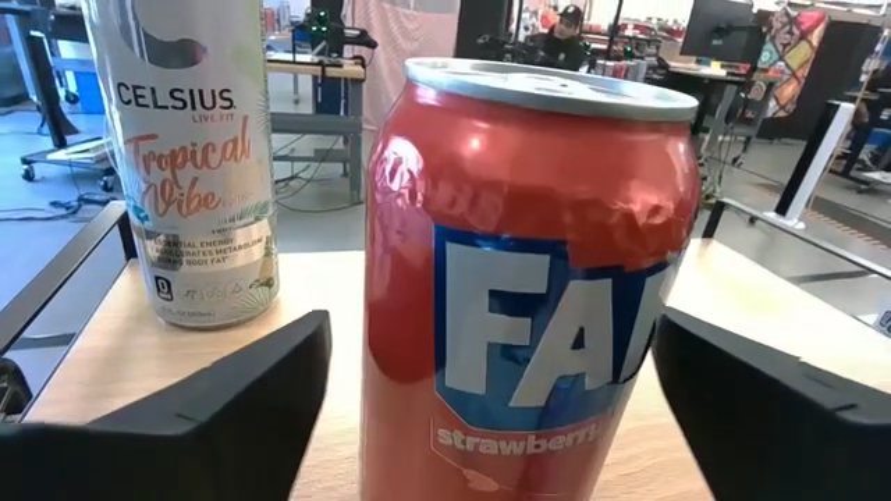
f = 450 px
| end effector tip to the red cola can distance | 2.0 in |
